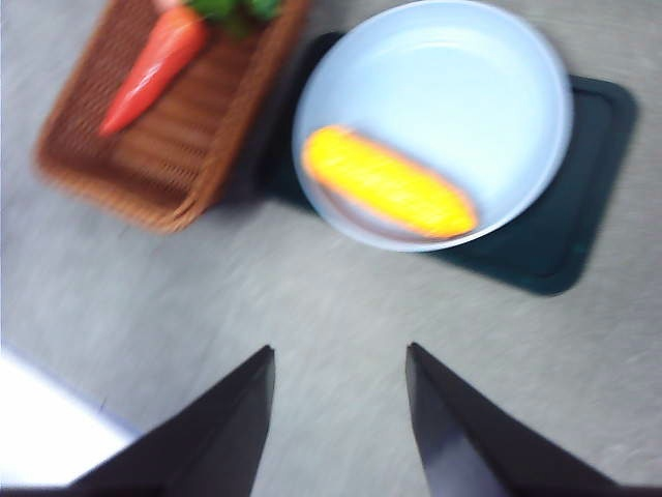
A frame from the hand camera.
**If the plate at 455,84 were pushed sideways toward the image's middle, would it go right or left?
a) left
b) right**
a

**As the camera sees it, are both 'the gripper isn't right of the orange carrot at 150,67' and 'the orange carrot at 150,67 isn't left of the gripper' true?
a) no
b) yes**
a

